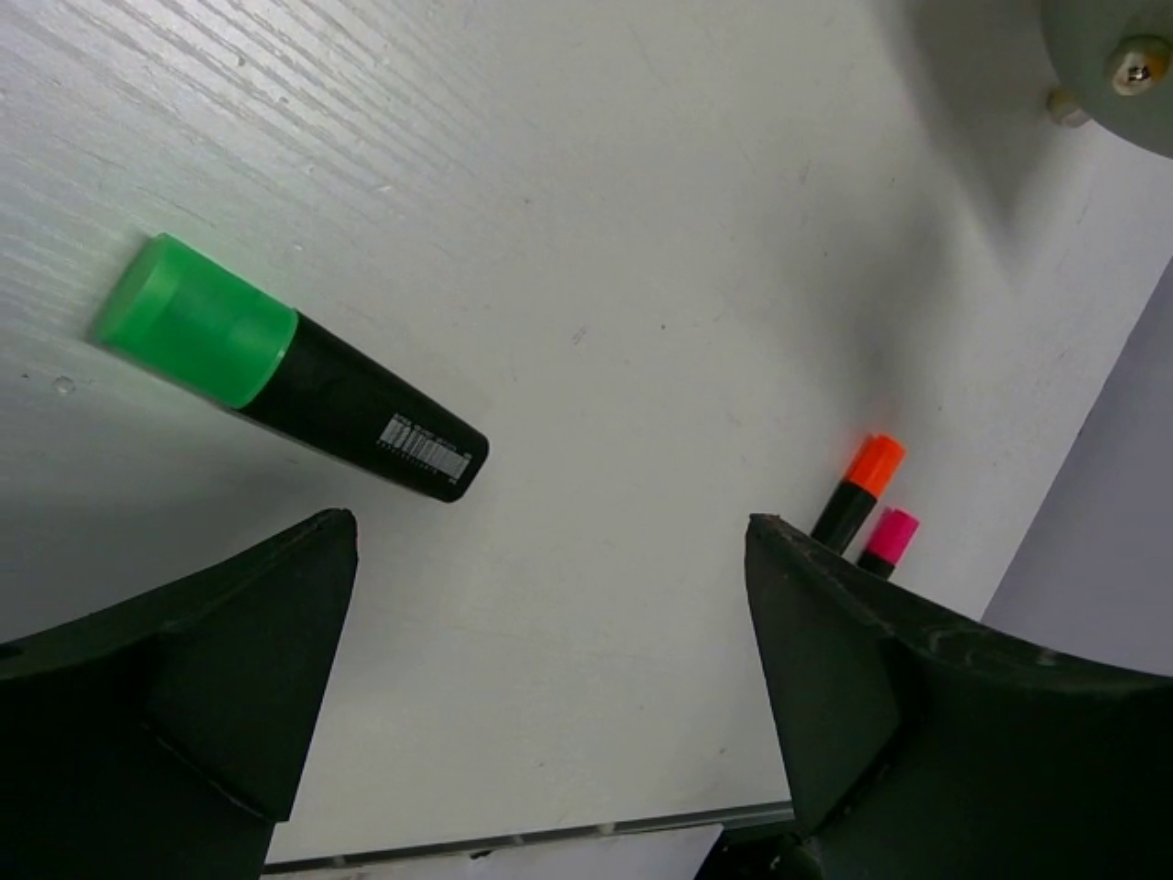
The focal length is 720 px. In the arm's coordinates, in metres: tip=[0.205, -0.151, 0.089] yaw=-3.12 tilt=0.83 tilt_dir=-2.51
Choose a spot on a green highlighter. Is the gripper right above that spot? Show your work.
Green highlighter: pixel (285, 373)
Spot straight below the gripper: (394, 433)
Error right in the image: about -0.026 m
Error up in the image: about 0.024 m
Image right, in the arm's axes = (cos(yaw), sin(yaw)) = (cos(-3.12), sin(-3.12)) = (-1.000, -0.022)
Image up, in the arm's axes = (-sin(yaw), cos(yaw)) = (0.022, -1.000)
Move = error right * image right + error up * image up = -0.026 * (-1.000, -0.022) + 0.024 * (0.022, -1.000) = (0.027, -0.023) m
New position = tip + move = (0.205, -0.151) + (0.027, -0.023) = (0.232, -0.174) m
Length of the move = sqrt(0.027^2 + (-0.023)^2) = 0.035 m
Lined up (within 0.02 m)? 0.035 >= 0.02, so no
